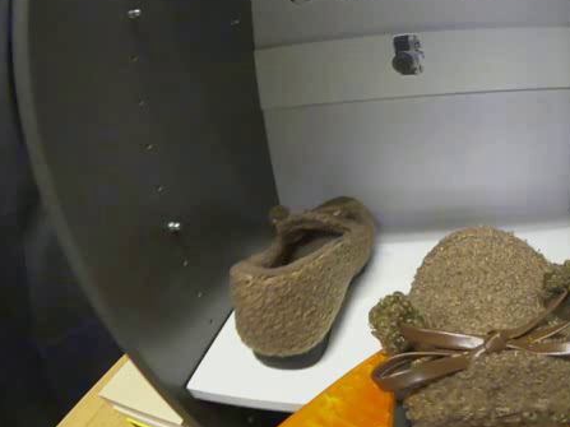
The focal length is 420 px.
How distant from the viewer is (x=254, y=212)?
0.411 m

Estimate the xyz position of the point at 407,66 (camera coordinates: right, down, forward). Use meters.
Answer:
(0.113, -0.164, 0.370)

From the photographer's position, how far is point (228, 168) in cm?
36.5

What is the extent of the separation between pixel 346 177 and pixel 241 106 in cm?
14.2

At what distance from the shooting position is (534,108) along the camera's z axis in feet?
1.140

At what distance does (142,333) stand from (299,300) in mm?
103

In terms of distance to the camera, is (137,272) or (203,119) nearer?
(137,272)

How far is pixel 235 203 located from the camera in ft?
1.225

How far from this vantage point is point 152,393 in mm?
509

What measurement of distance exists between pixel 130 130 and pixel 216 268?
14.5 cm

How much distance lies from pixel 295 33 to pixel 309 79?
2.26 inches

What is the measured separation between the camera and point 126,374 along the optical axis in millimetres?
554

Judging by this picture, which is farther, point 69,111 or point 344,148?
point 344,148

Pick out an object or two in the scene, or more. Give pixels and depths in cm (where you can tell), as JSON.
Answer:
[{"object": "brown ribbon bow", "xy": [481, 346]}, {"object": "shoe cabinet", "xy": [404, 78], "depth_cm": 37.6}]

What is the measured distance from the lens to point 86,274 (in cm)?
20.8

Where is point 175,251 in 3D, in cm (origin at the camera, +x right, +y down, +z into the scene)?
(-7.8, 3.1, 28.6)

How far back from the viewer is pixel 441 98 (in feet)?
1.228
